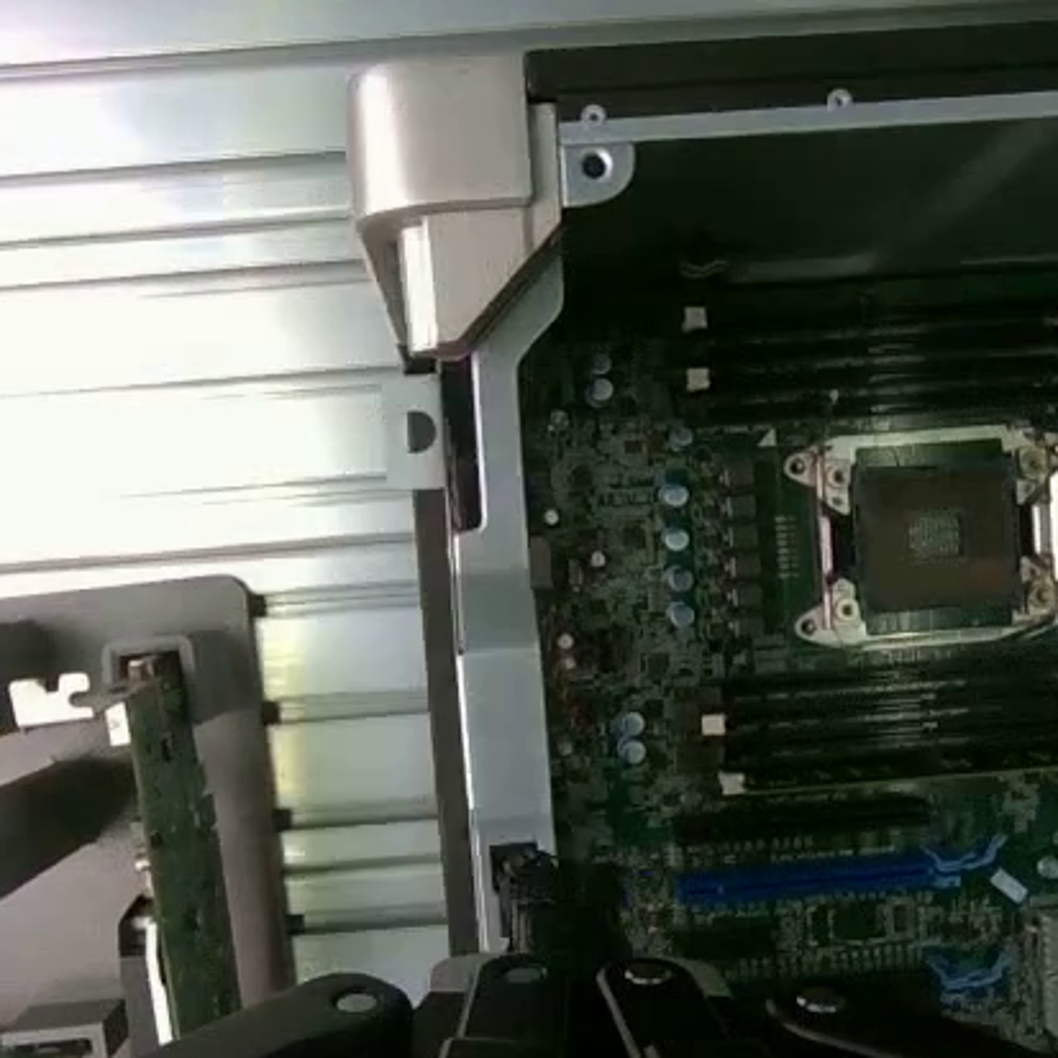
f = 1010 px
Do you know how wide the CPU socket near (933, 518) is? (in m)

Approximately 0.08 m.

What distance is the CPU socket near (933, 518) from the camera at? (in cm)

The CPU socket near (933, 518) sits about 35 cm away.

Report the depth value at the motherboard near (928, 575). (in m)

It's 0.35 m away.

